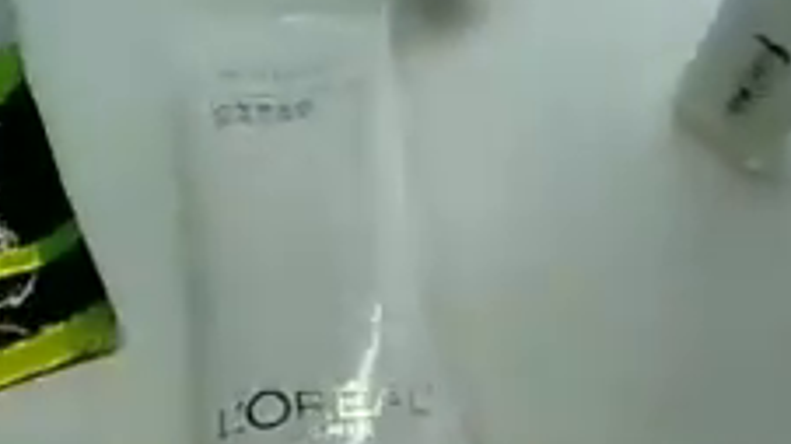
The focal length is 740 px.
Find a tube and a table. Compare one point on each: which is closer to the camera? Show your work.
Tube: at (309, 365), depth ~ 11.7 cm
Table: at (677, 365), depth ~ 15.7 cm
Compare the depths: 11.7 < 15.7
Closer to the camera: tube
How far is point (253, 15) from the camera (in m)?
0.215
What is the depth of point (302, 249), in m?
0.137
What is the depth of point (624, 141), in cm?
20.1
